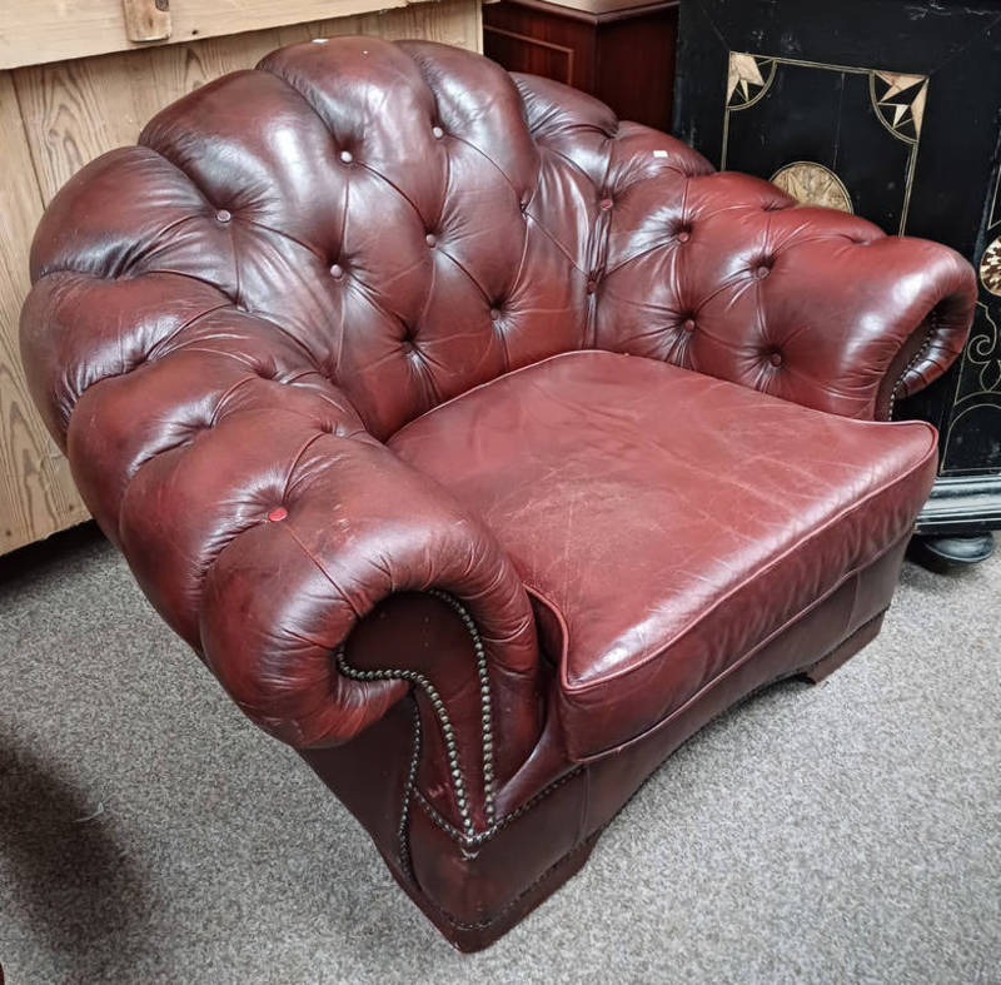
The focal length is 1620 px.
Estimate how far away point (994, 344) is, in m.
2.110
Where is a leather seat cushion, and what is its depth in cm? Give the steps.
Location: (667, 516)
Opposite edges: (397, 452), (904, 531)
Apparent span = √((904 - 397)² + (531 - 452)²) = 513 px
Physical span ≈ 55.4 cm
Depth = focal length × physical span / apparent span = 1620 × 55.4 / 513 = 174.9 cm
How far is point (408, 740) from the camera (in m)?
1.610
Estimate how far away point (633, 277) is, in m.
2.059
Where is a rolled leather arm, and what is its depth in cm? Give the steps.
Location: (262, 503)
Opposite edges: (36, 285), (524, 744)
Apparent span = √((524 - 36)² + (744 - 285)²) = 670 px
Physical span ≈ 61.6 cm
Depth = focal length × physical span / apparent span = 1620 × 61.6 / 670 = 148.9 cm
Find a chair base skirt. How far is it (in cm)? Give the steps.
Location: (566, 784)
Opposite edges: (396, 874), (896, 578)
Apparent span = √((896 - 396)² + (874 - 578)²) = 581 px
Physical span ≈ 61.1 cm
Depth = focal length × physical span / apparent span = 1620 × 61.1 / 581 = 170.4 cm
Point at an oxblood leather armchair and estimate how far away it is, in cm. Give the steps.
Location: (481, 437)
Opposite edges: (38, 234), (879, 617)
Apparent span = √((879 - 38)² + (617 - 234)²) = 924 px
Physical span ≈ 100.6 cm
Depth = focal length × physical span / apparent span = 1620 × 100.6 / 924 = 176.4 cm
